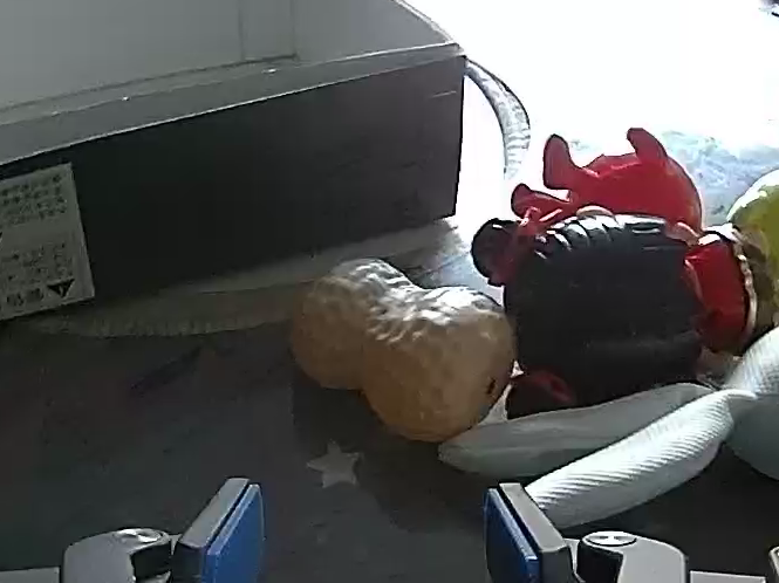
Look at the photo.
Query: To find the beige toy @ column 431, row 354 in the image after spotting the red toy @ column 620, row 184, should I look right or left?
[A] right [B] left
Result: B
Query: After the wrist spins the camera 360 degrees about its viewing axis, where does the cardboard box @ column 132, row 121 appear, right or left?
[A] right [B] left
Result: B
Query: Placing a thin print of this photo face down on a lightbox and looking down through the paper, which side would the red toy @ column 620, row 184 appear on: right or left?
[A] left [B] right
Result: A
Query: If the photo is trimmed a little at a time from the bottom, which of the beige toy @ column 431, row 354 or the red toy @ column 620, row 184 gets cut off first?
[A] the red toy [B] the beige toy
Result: B
